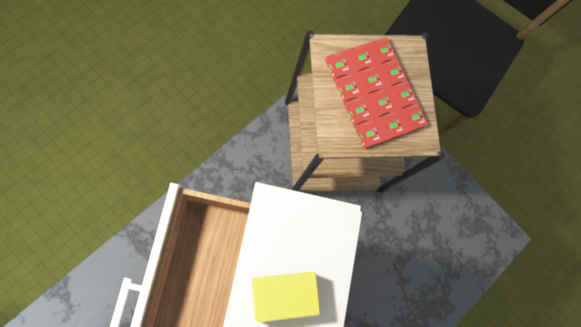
camera depth of the sponge located at <285, 296> - 61.3 centimeters
the book located at <375, 92> distance from the point at <120, 254> - 74.0 centimeters
d(the point at <266, 165>, the sponge located at <285, 296>) - 64.6 centimeters
sensor-to-book located at <375, 92> distance - 88.5 centimeters
the point at <328, 187> distance from viewpoint - 123.0 centimeters
